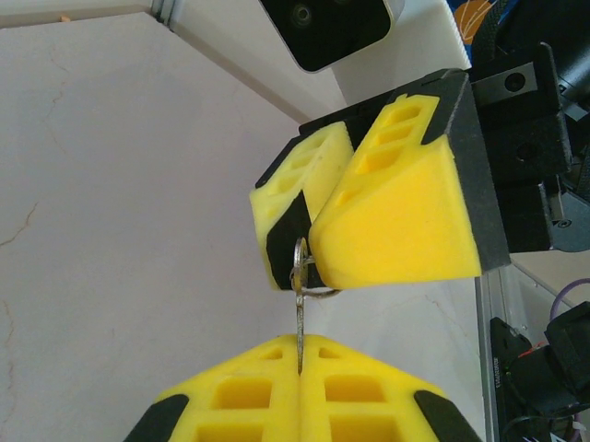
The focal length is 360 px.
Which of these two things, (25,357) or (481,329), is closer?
(25,357)

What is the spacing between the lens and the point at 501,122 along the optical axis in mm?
124

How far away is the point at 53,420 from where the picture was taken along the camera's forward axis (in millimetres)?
220

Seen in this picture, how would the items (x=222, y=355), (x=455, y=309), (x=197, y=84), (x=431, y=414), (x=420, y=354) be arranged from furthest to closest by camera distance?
(x=197, y=84) > (x=455, y=309) > (x=420, y=354) > (x=222, y=355) > (x=431, y=414)

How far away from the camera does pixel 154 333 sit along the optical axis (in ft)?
0.927

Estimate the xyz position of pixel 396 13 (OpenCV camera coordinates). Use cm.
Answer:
(3.6, -7.3, 12.7)

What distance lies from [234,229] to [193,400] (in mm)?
337

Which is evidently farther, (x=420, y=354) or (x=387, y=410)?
(x=420, y=354)

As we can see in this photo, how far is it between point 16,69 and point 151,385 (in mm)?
368

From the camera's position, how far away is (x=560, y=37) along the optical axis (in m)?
0.155

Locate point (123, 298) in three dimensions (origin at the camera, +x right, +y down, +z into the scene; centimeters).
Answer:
(-13.7, 6.3, 28.9)

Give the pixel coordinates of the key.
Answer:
(300,322)

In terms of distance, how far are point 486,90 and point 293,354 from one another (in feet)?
0.360

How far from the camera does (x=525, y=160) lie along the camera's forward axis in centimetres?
12.2

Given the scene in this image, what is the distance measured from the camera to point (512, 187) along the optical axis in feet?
0.410

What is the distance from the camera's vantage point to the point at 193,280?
0.330 meters

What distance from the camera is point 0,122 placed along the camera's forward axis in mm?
336

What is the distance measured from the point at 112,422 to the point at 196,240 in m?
0.170
